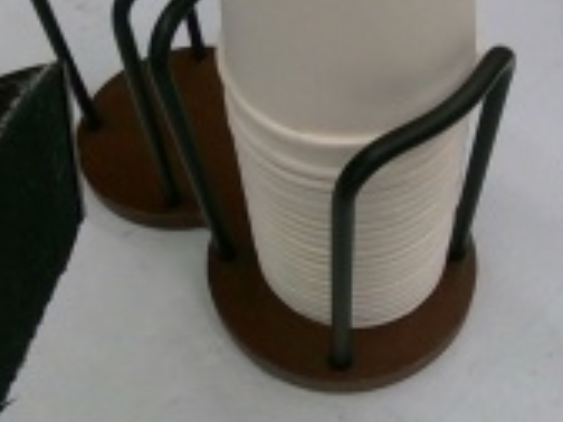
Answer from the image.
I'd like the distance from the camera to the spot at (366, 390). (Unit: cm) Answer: 27.4 cm
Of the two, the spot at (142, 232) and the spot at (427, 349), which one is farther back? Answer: the spot at (142, 232)
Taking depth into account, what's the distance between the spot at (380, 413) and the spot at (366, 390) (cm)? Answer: 1.0 cm
